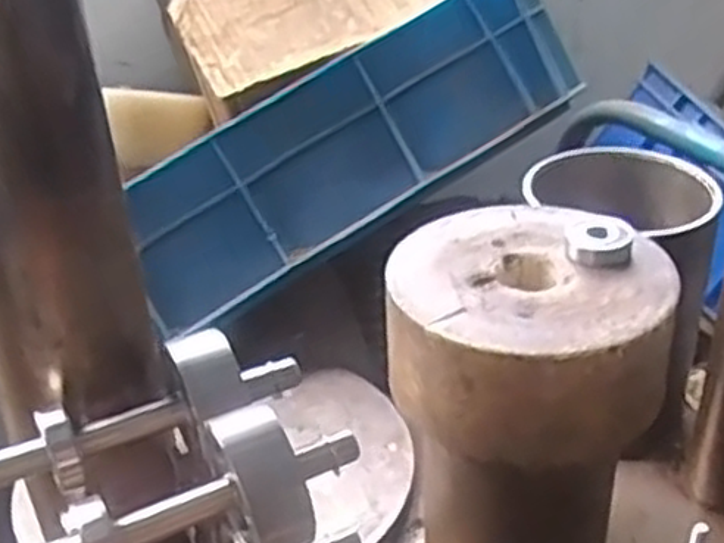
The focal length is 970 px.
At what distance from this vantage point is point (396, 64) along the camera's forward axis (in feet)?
2.46

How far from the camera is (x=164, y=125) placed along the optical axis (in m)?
0.84

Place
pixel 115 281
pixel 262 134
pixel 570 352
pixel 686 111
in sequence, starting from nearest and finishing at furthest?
pixel 115 281 → pixel 570 352 → pixel 262 134 → pixel 686 111

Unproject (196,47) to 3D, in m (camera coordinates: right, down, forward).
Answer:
(-0.119, -0.162, 0.752)

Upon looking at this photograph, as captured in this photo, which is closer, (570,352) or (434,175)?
(570,352)

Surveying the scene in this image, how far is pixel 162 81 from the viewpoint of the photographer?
96.7cm

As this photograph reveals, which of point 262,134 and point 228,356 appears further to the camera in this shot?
point 262,134

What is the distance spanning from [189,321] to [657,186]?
358 millimetres

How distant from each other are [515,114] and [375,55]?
121mm

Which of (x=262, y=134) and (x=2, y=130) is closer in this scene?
(x=2, y=130)

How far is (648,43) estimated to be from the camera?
108.5 centimetres

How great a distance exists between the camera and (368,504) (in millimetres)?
632

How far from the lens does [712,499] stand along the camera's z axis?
63.1cm

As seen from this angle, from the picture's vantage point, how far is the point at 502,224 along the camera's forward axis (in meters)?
0.54

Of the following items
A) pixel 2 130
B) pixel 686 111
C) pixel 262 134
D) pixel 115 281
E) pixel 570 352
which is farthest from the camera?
pixel 686 111

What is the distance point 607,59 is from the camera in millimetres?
1139

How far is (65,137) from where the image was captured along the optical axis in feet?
1.13

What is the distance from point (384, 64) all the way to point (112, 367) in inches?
16.61

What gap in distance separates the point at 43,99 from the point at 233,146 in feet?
1.32

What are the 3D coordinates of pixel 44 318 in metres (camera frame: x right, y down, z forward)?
(-0.113, 0.018, 0.362)

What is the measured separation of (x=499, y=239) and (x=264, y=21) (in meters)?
0.32

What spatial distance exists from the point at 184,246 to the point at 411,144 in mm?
188

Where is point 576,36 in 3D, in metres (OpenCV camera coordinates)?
(0.254, -0.274, 1.157)
